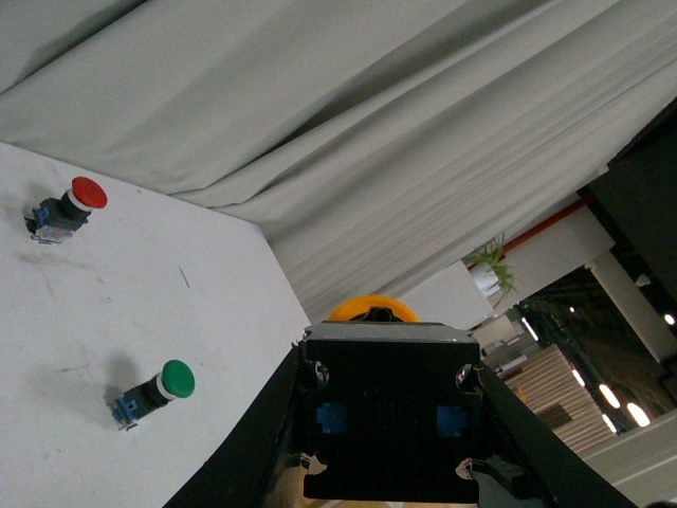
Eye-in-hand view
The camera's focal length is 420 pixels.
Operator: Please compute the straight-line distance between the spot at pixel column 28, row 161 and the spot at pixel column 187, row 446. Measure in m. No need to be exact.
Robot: about 0.37 m
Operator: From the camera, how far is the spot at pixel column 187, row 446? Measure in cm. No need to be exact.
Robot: about 45 cm
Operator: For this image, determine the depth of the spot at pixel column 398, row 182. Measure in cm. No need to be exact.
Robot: about 96 cm
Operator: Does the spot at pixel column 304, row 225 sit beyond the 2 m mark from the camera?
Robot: nope
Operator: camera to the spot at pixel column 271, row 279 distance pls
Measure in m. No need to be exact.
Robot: about 0.91 m
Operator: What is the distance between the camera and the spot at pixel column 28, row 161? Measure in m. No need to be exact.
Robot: about 0.48 m
